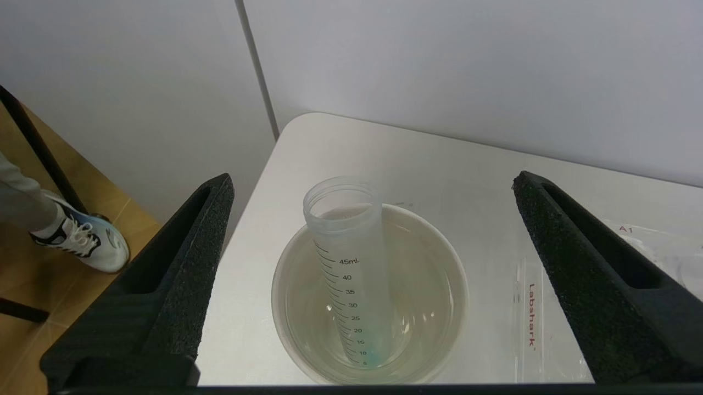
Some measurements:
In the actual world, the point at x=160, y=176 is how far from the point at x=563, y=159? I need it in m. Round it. approximately 0.57 m
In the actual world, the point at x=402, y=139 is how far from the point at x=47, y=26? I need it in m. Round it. approximately 0.36 m
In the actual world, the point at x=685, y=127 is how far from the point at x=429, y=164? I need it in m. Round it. approximately 0.17 m
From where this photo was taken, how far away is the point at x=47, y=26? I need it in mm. approximately 339 mm
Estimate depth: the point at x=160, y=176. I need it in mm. approximately 586 mm
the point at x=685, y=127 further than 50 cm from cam no
